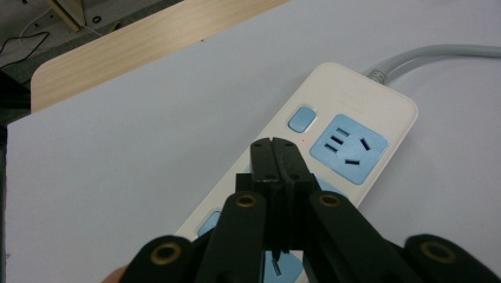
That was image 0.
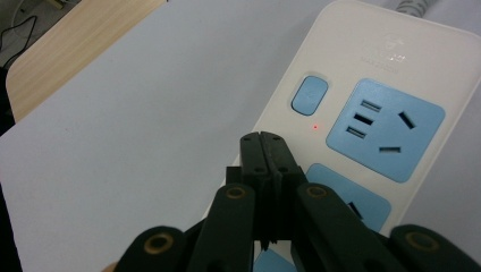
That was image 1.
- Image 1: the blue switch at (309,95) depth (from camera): 4 inches
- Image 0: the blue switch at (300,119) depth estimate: 6 inches
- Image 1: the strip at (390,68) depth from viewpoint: 4 inches
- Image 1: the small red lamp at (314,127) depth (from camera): 4 inches
